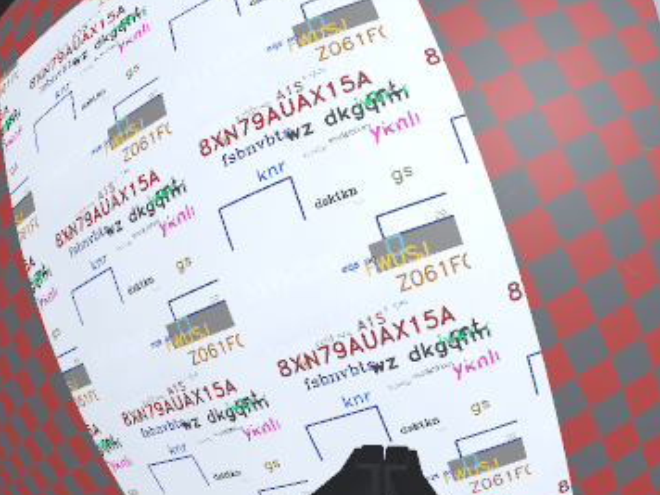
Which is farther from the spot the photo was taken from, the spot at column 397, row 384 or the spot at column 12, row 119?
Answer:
the spot at column 12, row 119
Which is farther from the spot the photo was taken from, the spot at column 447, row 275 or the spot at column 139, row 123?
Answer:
the spot at column 139, row 123
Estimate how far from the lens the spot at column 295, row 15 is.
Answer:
14.2cm
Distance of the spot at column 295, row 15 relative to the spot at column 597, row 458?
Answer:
21.2cm
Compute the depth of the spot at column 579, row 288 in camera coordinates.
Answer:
12.7cm
